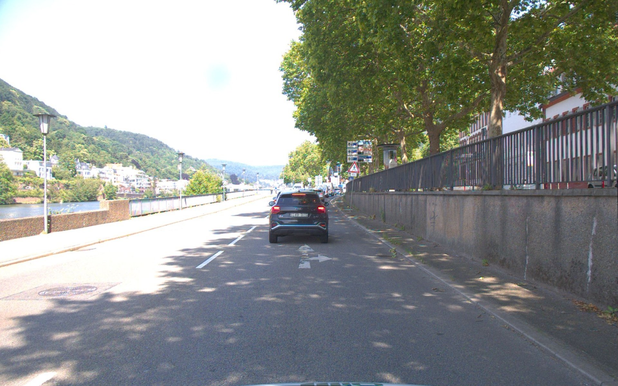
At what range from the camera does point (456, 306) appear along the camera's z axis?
681 cm

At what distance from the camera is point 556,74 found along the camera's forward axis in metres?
28.5

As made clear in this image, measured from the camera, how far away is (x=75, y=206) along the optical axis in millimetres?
24206

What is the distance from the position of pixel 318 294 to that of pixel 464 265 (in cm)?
376

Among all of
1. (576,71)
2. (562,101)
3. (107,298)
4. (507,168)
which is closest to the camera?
(107,298)

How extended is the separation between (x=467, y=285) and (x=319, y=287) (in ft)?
7.50

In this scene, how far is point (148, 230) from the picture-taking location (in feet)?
71.5

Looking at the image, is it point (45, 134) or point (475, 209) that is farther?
point (45, 134)

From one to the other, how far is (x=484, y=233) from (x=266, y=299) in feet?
17.2

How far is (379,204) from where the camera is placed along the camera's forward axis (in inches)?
993

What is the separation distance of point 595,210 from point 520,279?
208 centimetres

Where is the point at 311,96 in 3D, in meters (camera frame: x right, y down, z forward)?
(-0.18, -6.55, 38.09)

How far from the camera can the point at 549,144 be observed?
26.6ft

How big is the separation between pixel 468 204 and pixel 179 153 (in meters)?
31.7

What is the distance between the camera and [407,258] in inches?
464

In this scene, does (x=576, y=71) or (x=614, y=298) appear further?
(x=576, y=71)

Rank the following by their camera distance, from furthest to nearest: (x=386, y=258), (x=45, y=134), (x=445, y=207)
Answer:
(x=45, y=134) > (x=445, y=207) > (x=386, y=258)

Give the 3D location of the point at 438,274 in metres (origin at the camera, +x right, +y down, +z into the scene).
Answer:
(2.21, 1.44, 9.22)

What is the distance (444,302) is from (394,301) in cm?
68

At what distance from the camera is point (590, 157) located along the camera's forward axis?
6.86 metres

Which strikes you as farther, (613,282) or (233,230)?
(233,230)

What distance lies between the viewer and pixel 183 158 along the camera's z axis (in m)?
40.1

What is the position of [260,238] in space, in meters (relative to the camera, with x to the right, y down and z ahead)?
(-1.71, 1.47, 16.55)
